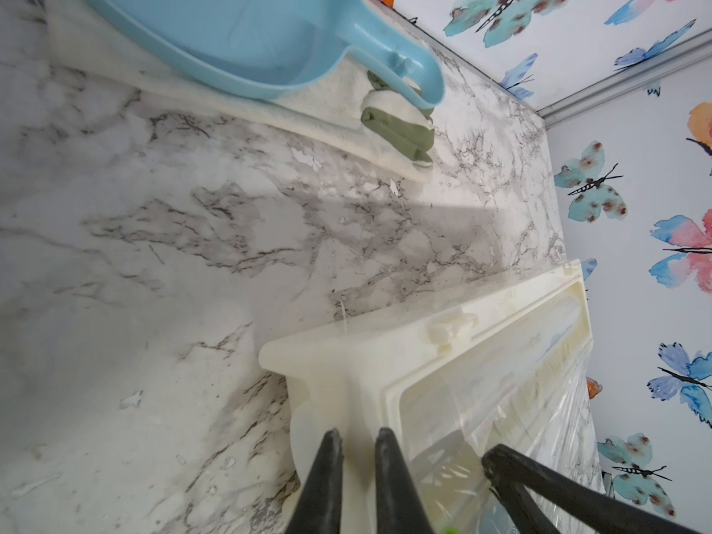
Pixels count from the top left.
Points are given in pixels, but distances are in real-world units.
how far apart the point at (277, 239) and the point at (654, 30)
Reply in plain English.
63.3 cm
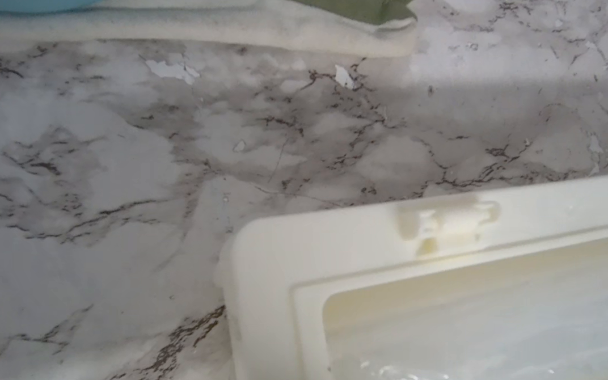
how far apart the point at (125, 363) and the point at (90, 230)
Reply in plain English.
4.9 cm
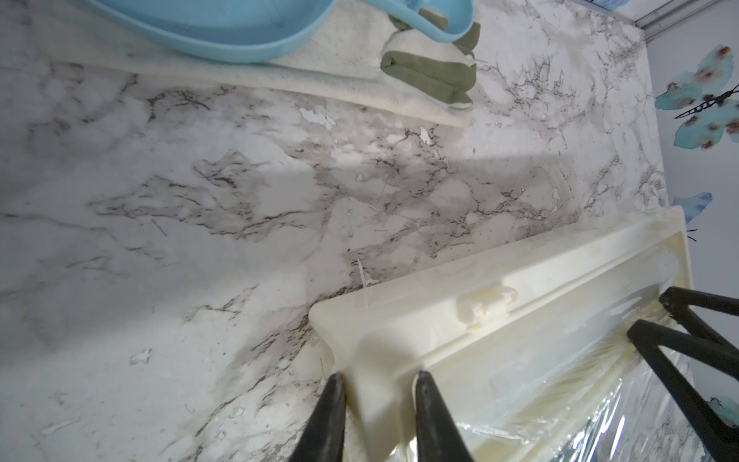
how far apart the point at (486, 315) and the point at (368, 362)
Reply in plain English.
6.1 cm
